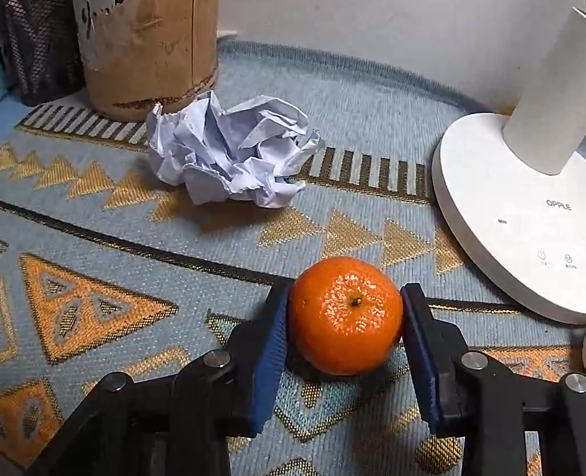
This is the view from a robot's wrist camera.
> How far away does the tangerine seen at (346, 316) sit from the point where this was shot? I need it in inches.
4.0
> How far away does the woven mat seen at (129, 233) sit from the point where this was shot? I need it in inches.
5.8
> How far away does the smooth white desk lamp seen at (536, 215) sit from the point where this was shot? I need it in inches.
6.0
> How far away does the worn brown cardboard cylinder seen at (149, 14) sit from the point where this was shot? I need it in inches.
5.4
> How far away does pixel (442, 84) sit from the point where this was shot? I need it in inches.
8.8
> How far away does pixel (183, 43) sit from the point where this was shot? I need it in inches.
6.4
